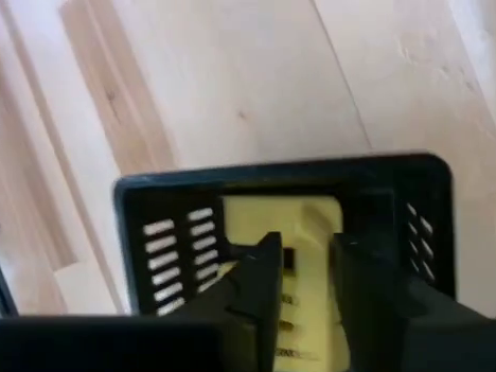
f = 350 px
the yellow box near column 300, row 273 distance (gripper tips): 1 centimetre
